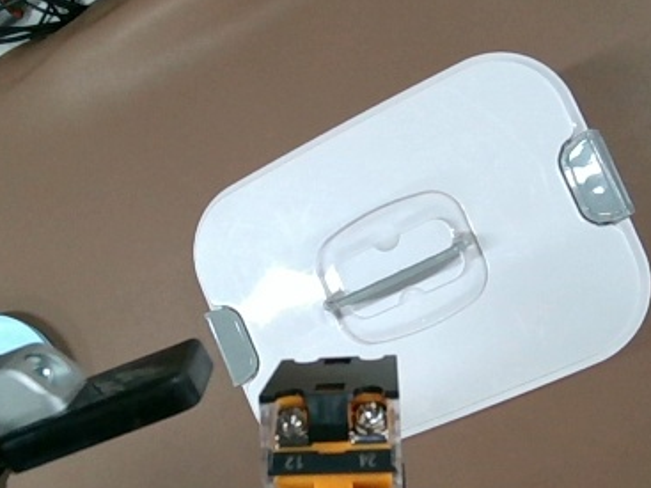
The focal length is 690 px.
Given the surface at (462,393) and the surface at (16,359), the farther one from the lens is the surface at (462,393).
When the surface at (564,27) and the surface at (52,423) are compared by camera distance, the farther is the surface at (564,27).
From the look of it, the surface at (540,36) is 62.2 cm from the camera.
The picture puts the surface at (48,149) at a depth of 82.6 cm.
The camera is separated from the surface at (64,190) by 82.0 cm.
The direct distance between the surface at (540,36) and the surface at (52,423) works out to 55.2 cm.
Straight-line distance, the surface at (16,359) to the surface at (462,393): 35.5 cm.
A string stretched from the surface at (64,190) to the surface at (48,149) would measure 5.2 cm.
